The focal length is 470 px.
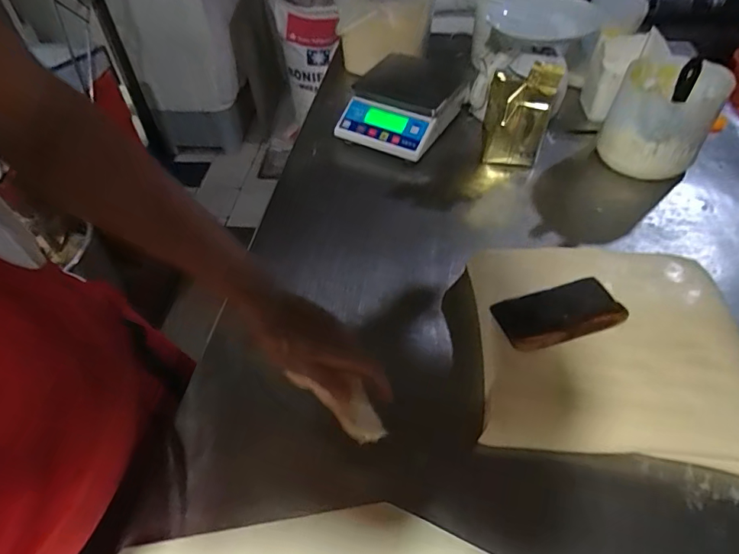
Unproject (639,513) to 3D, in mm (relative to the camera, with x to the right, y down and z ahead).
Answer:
(269, 236, 480)

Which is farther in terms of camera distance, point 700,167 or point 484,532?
point 700,167

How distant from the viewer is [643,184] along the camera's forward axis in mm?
818

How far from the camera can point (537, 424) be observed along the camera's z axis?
524 mm

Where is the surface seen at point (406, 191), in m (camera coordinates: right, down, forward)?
(0.065, -0.152, 0.834)

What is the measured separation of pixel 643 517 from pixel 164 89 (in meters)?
2.077

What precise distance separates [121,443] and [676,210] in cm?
86.0

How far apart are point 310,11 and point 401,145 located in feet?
4.988

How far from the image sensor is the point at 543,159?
90.2 centimetres

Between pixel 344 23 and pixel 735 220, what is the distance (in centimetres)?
84.4

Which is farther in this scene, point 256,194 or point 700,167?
point 256,194

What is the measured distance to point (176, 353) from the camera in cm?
66.4

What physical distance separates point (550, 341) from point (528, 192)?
34.9 cm

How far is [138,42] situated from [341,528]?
2038 millimetres

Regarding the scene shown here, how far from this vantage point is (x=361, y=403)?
0.477 m

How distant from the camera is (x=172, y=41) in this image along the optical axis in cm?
183.6

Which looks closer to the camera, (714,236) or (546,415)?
(546,415)

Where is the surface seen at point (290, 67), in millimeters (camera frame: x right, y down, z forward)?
(-356, -938, 2069)

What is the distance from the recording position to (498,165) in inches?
33.92

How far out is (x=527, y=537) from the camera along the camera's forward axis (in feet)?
1.509

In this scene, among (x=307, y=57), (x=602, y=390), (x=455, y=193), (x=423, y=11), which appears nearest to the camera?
(x=602, y=390)

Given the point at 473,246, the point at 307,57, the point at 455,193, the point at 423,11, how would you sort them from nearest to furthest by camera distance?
the point at 473,246, the point at 455,193, the point at 423,11, the point at 307,57

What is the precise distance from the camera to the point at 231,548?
0.447m
